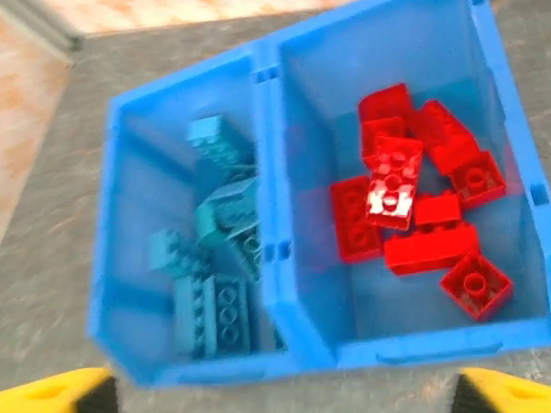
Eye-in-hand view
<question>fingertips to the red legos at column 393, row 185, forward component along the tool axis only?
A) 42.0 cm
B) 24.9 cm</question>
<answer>B)</answer>
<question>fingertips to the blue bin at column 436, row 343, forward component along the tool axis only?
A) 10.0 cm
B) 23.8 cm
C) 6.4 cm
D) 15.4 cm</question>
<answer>D)</answer>
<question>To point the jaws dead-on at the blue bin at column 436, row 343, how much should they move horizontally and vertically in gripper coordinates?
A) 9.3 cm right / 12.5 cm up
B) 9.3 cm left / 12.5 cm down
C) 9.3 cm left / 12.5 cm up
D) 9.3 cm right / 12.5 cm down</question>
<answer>D)</answer>
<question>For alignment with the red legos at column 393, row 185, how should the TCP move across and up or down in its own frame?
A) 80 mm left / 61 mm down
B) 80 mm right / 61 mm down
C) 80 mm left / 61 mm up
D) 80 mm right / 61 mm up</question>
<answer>B)</answer>
